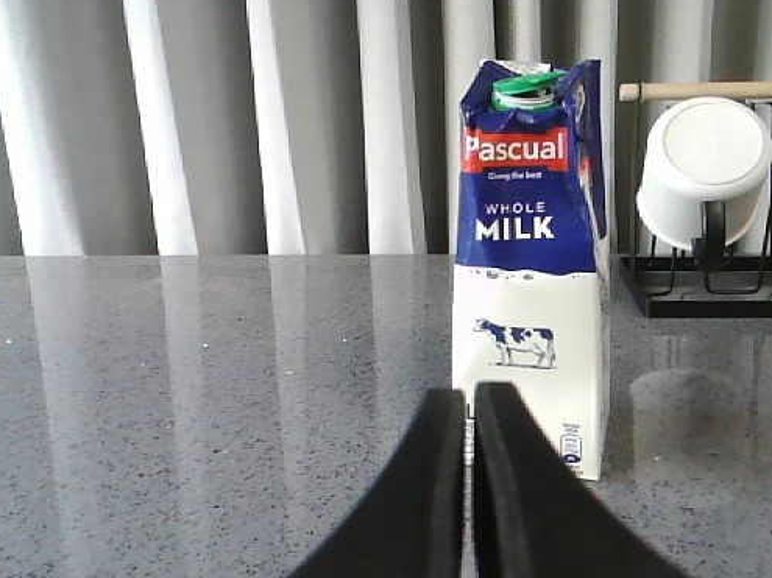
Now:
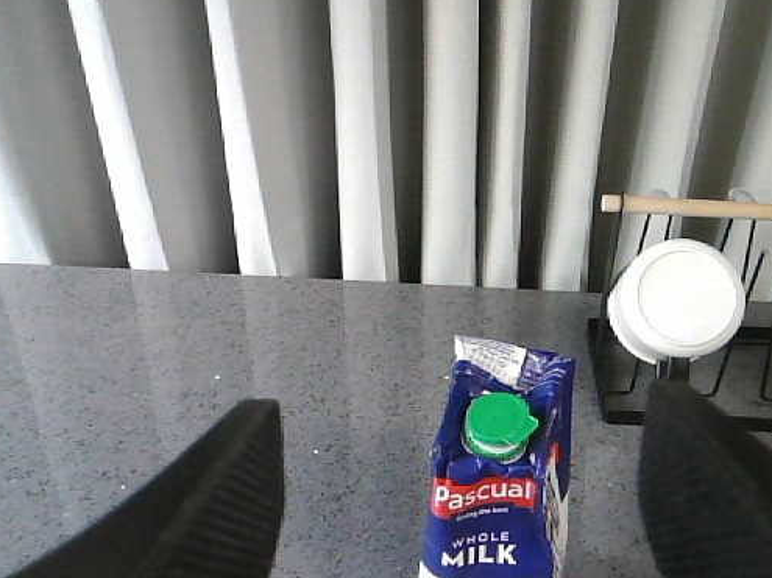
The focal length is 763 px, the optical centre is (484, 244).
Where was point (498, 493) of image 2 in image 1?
[530, 153]
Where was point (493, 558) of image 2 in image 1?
[530, 233]
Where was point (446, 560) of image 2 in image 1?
[481, 231]
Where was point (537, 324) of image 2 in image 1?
hidden
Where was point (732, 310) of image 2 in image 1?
[759, 151]
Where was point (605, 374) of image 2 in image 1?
[642, 287]
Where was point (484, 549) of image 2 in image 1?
[519, 222]
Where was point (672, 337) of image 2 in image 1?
[702, 178]
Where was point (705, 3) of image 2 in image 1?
out of view
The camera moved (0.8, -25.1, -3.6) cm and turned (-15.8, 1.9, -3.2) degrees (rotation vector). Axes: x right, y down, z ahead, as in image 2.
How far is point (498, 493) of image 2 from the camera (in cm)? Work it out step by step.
In image 1: (530, 153)
Lens distortion: small
Without the rotation = (530, 153) rotated by (15.8, -1.9, 3.2) degrees = (519, -71)
Disparity in y = -71 − 493 = -564 px
Pixels from centre = -71 − 244 = -315 px
Depth = (focal length × move down − pixels from centre × move ahead) / disparity = (763 × (-25.1) − (-315) × (-3.6)) / (-564) = (-19151.3 − 1134) / (-564) = -20285.3 / (-564) = 36.0 cm
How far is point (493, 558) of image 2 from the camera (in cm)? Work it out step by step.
In image 1: (530, 233)
Lens distortion: small
Without the rotation = (530, 233) rotated by (15.8, -1.9, 3.2) degrees = (513, 18)
Disparity in y = 18 − 558 = -540 px
Pixels from centre = 18 − 244 = -226 px
Depth = (focal length × move down − pixels from centre × move ahead) / disparity = (763 × (-25.1) − (-226) × (-3.6)) / (-540) = (-19151.3 − 813.6) / (-540) = -19964.9 / (-540) = 37.0 cm
